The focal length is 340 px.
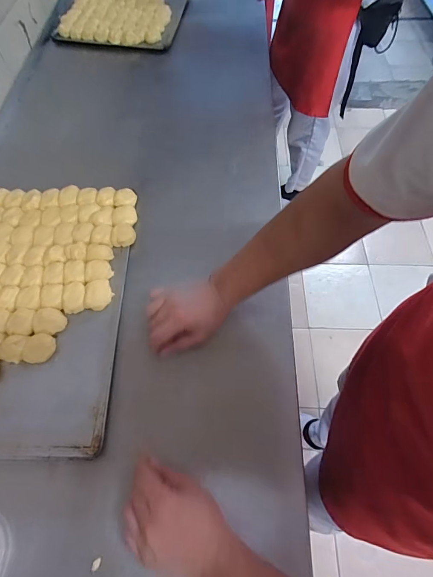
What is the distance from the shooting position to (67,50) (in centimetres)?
88.6

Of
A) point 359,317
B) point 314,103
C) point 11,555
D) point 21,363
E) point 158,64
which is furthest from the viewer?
point 359,317

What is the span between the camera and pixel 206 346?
0.53 m

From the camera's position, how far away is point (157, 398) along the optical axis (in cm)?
50.3

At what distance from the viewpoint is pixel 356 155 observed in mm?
323

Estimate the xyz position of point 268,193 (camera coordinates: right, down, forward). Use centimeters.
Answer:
(10.2, -19.0, 66.6)

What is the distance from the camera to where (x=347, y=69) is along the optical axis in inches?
38.99

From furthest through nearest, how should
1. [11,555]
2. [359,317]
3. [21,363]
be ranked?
[359,317]
[21,363]
[11,555]

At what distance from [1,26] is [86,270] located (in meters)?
0.67

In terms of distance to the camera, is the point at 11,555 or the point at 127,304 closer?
the point at 11,555

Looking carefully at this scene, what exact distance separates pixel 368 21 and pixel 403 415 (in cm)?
101.0

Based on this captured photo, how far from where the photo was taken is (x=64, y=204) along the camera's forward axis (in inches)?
24.67

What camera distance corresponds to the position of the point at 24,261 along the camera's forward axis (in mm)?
575

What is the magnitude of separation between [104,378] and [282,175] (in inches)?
67.15

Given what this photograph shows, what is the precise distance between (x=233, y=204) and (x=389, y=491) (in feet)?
1.67

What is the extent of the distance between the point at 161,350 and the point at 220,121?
567 mm

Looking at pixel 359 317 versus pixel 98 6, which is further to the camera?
pixel 359 317

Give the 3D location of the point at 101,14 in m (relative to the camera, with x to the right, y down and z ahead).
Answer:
(-0.332, -0.794, 0.910)

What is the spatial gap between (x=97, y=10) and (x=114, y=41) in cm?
15.1

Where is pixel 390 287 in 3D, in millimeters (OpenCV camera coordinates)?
(802, -13, 1624)

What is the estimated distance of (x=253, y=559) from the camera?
375 millimetres

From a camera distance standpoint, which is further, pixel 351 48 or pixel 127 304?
pixel 351 48

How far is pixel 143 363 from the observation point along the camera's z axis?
0.51m
